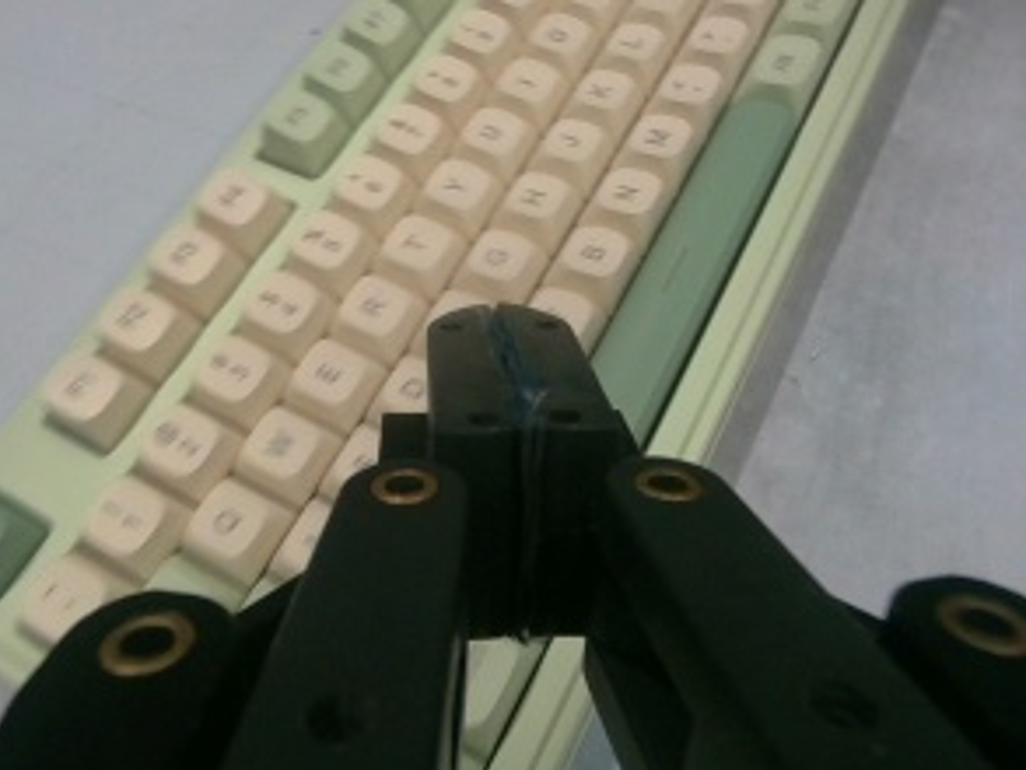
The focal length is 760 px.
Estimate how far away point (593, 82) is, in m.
0.193
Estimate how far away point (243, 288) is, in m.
0.181
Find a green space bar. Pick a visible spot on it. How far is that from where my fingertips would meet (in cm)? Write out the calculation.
Where the fingertips would meet: pixel (486, 388), depth ≈ 10.8 cm
Green space bar: pixel (677, 288), depth ≈ 16.4 cm
Ahead = object depth - fingertip depth = 16.4 - 10.8 = 5.6 cm
Right of the fingertips ≈ 4.4 cm
Down from the fingertips ≈ -2.4 cm
Total distance = √(ahead² + right² + down²) = √(5.6² + 4.4² + (-2.4)²) = 7.5 cm
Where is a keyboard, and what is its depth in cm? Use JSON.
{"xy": [558, 155], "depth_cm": 18.3}
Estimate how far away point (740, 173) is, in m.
0.176
